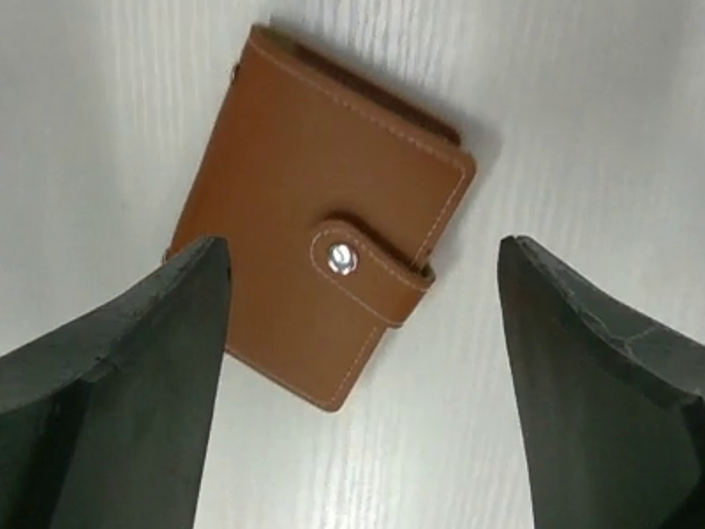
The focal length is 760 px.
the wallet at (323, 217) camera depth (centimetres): 23.1
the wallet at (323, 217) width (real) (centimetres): 8.1
